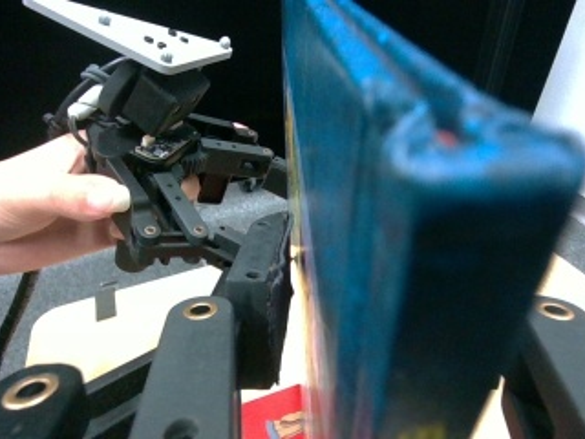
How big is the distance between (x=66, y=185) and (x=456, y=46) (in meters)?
1.487

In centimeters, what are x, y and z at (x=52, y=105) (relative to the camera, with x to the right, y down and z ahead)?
(-65.9, -31.5, 113.6)

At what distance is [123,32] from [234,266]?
161 mm

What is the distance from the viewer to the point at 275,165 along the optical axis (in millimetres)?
265

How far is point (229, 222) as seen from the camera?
1.615 m

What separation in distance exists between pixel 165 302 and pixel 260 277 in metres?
0.408

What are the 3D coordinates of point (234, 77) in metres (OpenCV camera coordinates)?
(-0.179, -0.448, 1.268)

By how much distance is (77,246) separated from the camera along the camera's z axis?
0.277 metres

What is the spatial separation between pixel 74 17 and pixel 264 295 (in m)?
0.170

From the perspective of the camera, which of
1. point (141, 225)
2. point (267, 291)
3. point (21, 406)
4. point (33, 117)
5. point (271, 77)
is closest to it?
point (21, 406)

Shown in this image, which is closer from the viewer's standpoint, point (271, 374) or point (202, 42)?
point (271, 374)

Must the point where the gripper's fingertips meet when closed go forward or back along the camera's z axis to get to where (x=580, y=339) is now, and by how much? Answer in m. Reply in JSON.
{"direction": "back", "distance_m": 0.051}

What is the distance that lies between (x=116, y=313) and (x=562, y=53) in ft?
5.548

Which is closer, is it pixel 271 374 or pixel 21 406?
pixel 21 406

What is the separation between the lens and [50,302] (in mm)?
1346

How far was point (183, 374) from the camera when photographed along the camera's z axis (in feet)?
0.183

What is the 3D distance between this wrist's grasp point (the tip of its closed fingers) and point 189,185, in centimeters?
17.4

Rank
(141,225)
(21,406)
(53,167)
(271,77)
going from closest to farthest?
(21,406)
(141,225)
(53,167)
(271,77)

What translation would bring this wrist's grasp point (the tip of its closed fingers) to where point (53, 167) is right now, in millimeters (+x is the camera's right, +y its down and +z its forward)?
(-150, -36, 120)

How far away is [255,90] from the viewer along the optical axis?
131.8 centimetres

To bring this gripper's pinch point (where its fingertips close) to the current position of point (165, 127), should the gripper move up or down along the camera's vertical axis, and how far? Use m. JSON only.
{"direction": "up", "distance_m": 0.055}

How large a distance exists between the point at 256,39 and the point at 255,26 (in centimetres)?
3.7

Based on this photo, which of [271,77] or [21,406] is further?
[271,77]

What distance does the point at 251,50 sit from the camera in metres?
1.231

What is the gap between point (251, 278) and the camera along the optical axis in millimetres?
76

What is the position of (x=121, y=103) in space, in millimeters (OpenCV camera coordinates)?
(-85, -58, 205)

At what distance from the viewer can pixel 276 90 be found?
1342 mm
